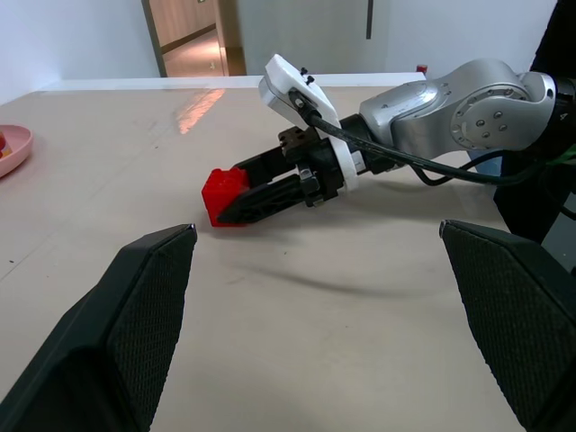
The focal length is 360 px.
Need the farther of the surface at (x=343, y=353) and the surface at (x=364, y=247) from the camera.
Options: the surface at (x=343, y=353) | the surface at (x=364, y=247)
the surface at (x=364, y=247)
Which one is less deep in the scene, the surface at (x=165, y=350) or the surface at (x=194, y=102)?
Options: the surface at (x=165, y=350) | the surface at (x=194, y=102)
the surface at (x=165, y=350)
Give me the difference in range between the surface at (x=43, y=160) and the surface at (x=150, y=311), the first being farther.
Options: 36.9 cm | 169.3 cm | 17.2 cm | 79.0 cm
36.9 cm
